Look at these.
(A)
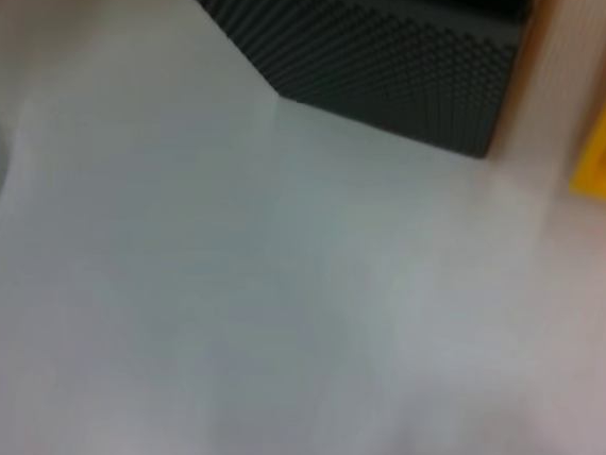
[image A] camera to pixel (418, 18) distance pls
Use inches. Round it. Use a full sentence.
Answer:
The camera is separated from pixel (418, 18) by 4 inches.
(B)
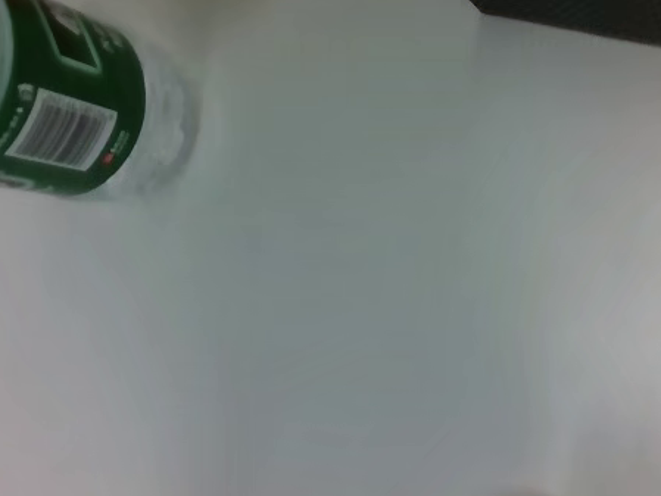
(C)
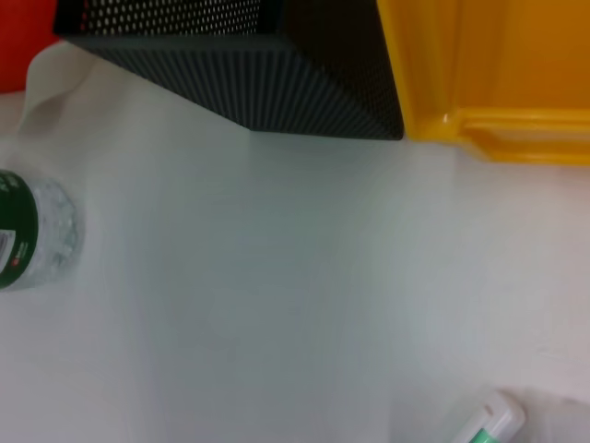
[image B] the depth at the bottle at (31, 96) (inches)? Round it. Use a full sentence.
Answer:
The z-distance from the camera to the bottle at (31, 96) is 10 inches.
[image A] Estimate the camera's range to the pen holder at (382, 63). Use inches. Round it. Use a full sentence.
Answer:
Looking through the camera, the pen holder at (382, 63) is about 5 inches away.
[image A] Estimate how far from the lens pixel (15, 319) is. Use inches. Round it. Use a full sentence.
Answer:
The distance between the lens and pixel (15, 319) is 9 inches.
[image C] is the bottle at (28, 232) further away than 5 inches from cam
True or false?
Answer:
true
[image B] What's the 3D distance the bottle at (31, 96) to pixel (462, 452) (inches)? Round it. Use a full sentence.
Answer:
The Euclidean distance from the bottle at (31, 96) to pixel (462, 452) measures 6 inches.
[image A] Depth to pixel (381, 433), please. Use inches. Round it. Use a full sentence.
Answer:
Seen from the camera, pixel (381, 433) lies at a depth of 8 inches.
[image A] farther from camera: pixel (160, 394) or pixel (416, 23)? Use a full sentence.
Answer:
Checking pixel (160, 394) against pixel (416, 23), the farther from the camera turns out to be pixel (160, 394).
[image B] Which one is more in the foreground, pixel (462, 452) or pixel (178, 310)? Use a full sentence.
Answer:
Depth-wise, of pixel (462, 452) and pixel (178, 310), the nearer is pixel (462, 452).
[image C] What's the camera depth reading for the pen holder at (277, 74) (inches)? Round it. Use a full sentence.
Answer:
The camera depth at the pen holder at (277, 74) is 6 inches.
